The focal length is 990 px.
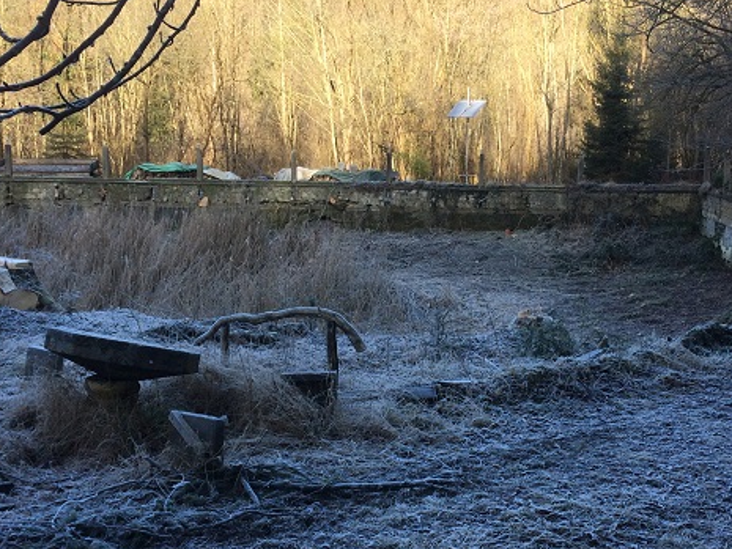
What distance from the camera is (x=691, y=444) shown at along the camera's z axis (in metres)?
4.49

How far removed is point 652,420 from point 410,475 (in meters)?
1.51

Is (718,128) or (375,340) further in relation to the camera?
(718,128)

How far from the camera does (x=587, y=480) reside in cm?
403

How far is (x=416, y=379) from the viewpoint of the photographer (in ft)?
18.9

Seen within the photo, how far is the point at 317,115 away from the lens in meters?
30.8

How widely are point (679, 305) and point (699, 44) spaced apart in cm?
434

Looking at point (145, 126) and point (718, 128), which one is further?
point (145, 126)

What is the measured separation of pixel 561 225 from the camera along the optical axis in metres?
22.4

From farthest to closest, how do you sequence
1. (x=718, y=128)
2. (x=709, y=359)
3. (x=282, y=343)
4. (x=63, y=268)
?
1. (x=718, y=128)
2. (x=63, y=268)
3. (x=282, y=343)
4. (x=709, y=359)

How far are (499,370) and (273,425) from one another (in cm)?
172

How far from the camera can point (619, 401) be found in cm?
534

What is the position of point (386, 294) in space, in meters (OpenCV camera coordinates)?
(0.24, 0.23, 11.41)

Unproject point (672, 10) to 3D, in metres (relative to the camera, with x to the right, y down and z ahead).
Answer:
(2.96, -2.56, 9.46)

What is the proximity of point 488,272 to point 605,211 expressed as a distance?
19.6 ft

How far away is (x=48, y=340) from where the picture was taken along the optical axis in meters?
4.63

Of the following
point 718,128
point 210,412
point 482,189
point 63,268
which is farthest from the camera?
point 482,189

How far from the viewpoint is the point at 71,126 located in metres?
31.8

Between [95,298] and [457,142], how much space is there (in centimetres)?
2032

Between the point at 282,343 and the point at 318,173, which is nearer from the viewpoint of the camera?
the point at 282,343

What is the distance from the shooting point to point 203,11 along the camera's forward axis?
3034 cm

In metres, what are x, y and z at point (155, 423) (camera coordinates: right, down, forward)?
(-0.97, 0.69, 4.64)

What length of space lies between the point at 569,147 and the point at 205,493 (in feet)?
88.0
